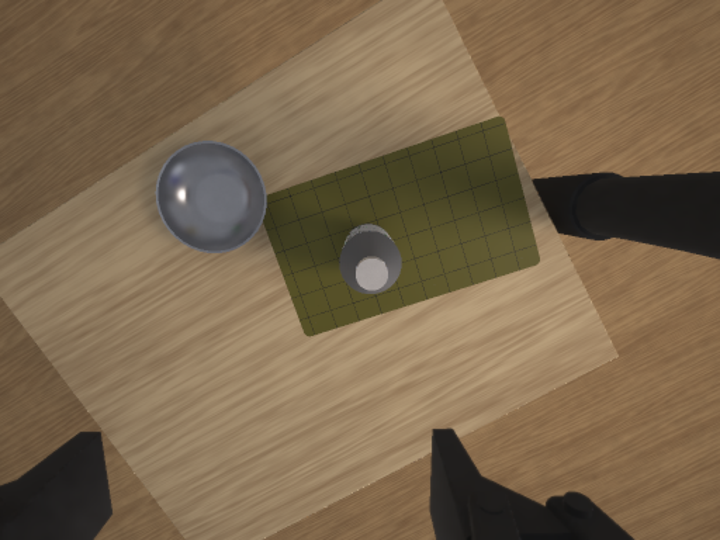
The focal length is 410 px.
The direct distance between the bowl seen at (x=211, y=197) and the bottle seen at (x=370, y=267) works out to 29.4 cm.
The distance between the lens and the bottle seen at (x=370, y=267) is 37.1 cm.
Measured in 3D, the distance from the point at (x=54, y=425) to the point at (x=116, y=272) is 134.2 cm.
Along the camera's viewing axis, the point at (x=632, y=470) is 152.9 cm out.
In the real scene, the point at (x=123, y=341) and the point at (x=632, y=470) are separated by 178.1 cm, point to point.
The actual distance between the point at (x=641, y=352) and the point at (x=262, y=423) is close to 141.8 cm.
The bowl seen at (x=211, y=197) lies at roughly 55.2 cm from the camera.
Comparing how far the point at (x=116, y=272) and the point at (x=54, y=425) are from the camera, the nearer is the point at (x=116, y=272).
